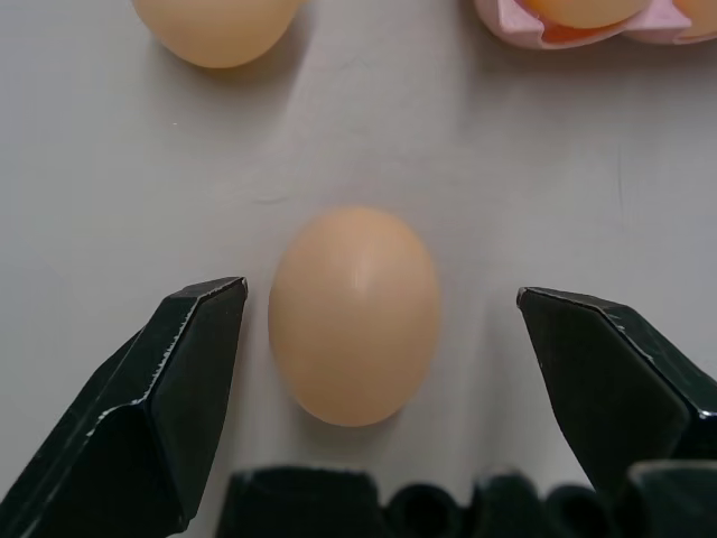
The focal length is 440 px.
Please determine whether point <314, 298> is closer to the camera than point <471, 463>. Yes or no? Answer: yes
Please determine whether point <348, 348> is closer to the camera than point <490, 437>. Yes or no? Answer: yes
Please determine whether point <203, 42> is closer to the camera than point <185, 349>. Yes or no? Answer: no
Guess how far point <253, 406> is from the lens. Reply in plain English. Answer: Point <253, 406> sits about 4.1 inches away.
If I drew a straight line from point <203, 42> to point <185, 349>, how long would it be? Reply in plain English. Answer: Around 2.8 inches.
